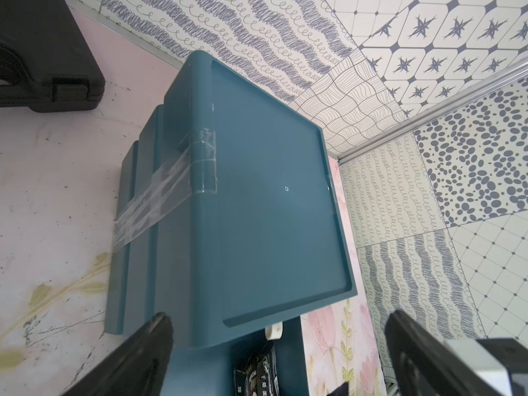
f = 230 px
[INFO] the black case at [23, 41] L/R of the gripper: left
[INFO] vertical error from the gripper axis to the black case at [23, 41], wrist view: 117mm up
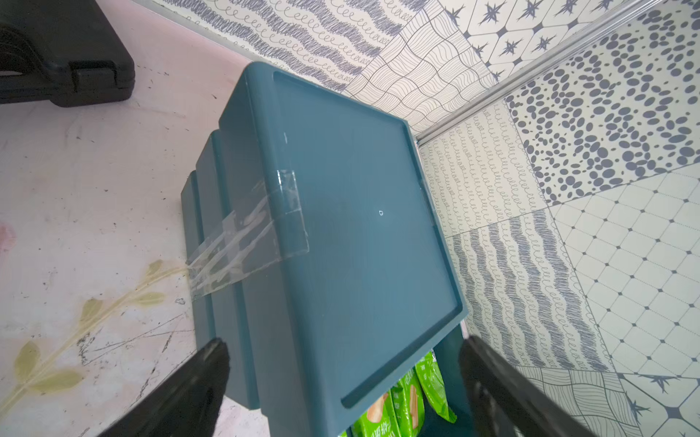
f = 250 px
[INFO] the black case at [62, 46] L/R of the gripper: left
[INFO] vertical error from the gripper axis to the black case at [62, 46], wrist view: 114mm up
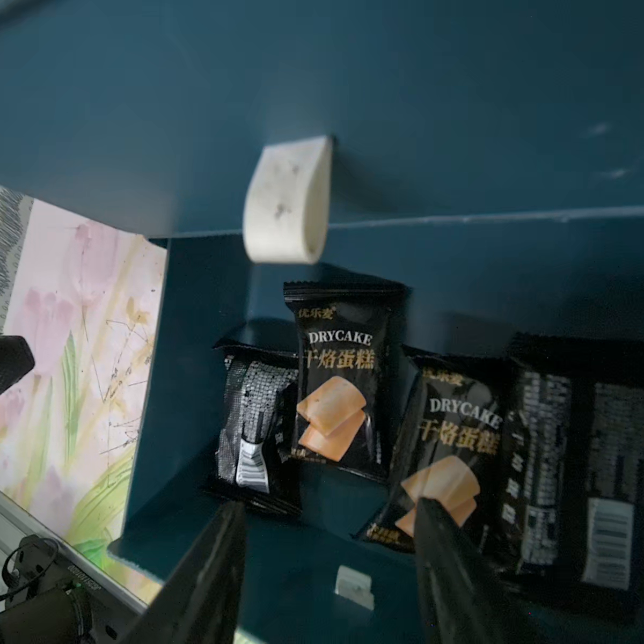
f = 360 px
[INFO] vertical error from the gripper axis to the black packet at [343, 312], wrist view: 20mm up
